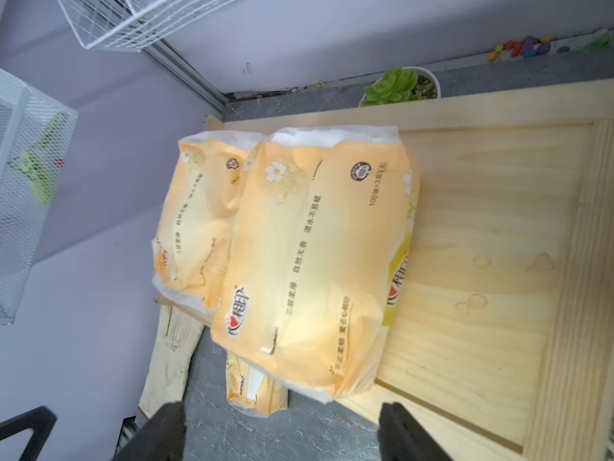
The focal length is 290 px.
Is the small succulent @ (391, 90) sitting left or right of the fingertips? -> right
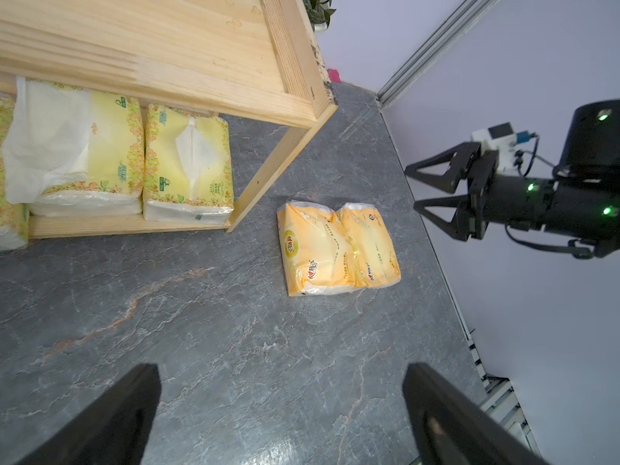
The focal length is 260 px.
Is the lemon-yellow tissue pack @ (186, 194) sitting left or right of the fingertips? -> left
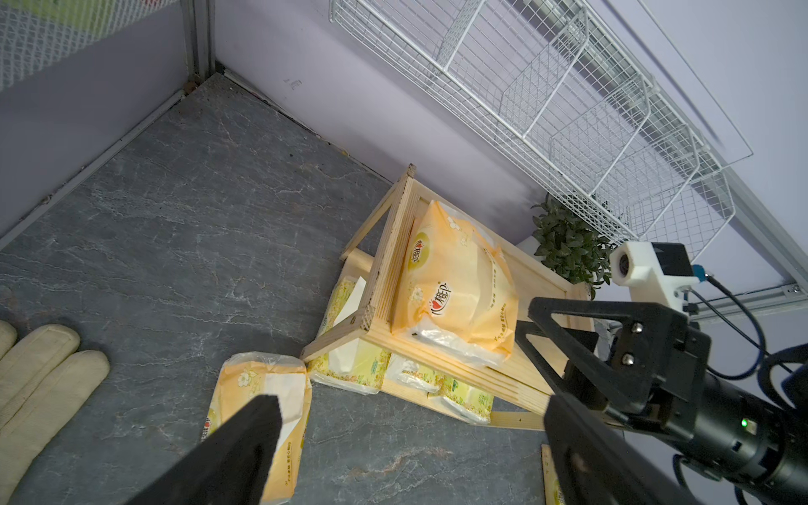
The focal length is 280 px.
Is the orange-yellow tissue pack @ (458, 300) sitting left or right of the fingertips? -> right
